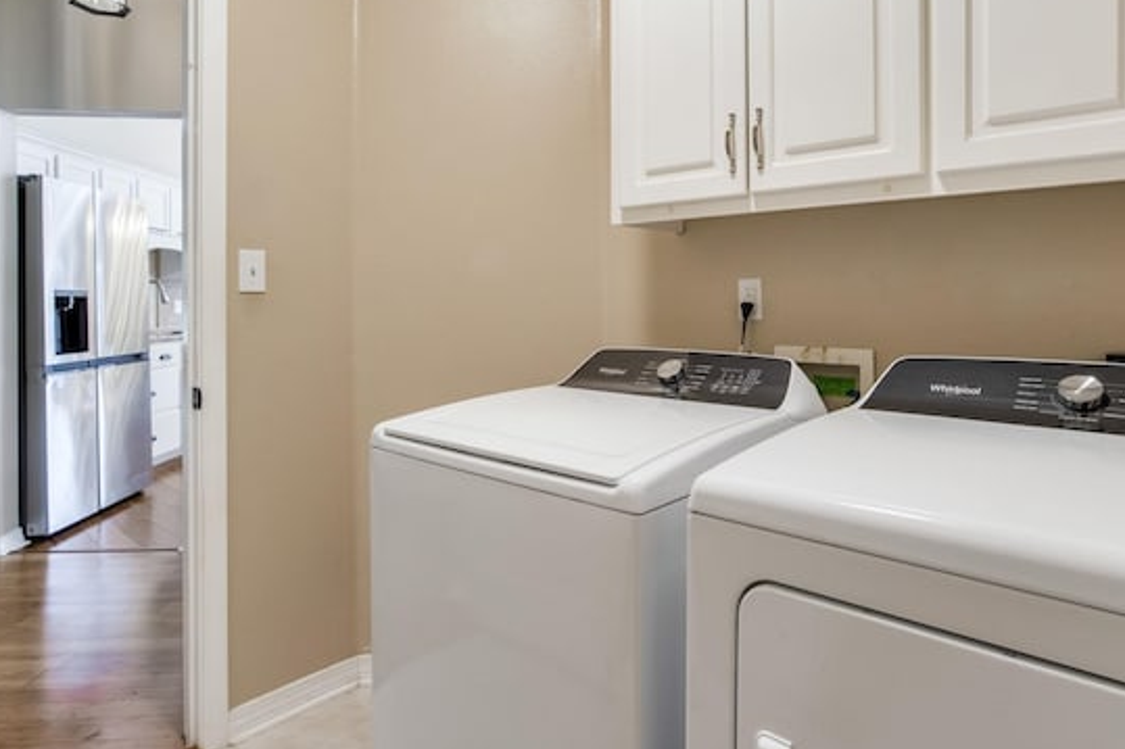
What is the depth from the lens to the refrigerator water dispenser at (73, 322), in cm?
360.4
